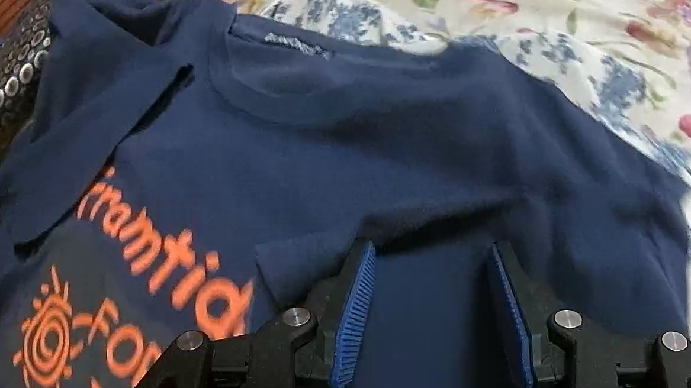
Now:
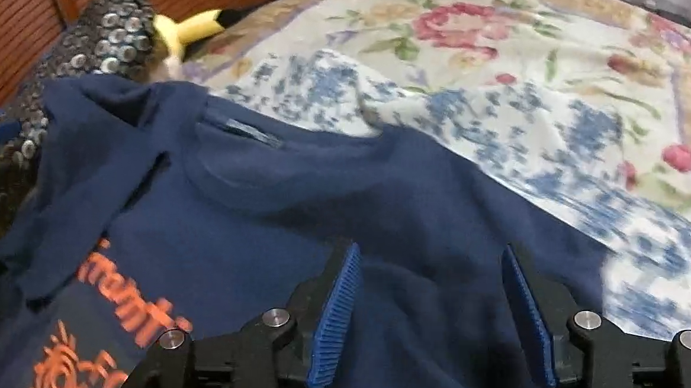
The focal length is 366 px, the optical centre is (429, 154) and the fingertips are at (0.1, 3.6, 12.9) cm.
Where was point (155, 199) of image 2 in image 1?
[175, 115]
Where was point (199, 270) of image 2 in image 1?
[229, 192]
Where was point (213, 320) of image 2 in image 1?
[241, 252]
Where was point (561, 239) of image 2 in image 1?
[641, 168]
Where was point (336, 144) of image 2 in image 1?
[393, 58]
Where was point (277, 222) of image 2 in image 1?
[323, 135]
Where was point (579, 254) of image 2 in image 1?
[659, 184]
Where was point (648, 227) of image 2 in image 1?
out of view
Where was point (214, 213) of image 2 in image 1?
[249, 128]
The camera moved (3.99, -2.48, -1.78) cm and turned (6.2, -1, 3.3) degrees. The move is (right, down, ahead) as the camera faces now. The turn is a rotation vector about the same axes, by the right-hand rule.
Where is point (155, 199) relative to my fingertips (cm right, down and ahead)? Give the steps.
Same point in image 1: (175, 115)
Lens distortion: too large to triangulate
Depth by eye ≈ 19.7 cm
Right of the camera ≈ -18.7 cm
Down from the camera ≈ 3.0 cm
From the fingertips = (right, down, depth) - fingertips = (-18.7, 3.0, 19.7) - (0.1, 3.6, 12.9) = (-18.8, -0.6, 6.8) cm
Between the fingers? no
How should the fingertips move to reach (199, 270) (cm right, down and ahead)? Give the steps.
Same point in image 1: (229, 192)
Lens distortion: too large to triangulate
Depth by eye ≈ 16.5 cm
Right of the camera ≈ -12.7 cm
Down from the camera ≈ 6.4 cm
From the fingertips = (right, down, depth) - fingertips = (-12.7, 6.4, 16.5) - (0.1, 3.6, 12.9) = (-12.8, 2.8, 3.6) cm
Between the fingers? no
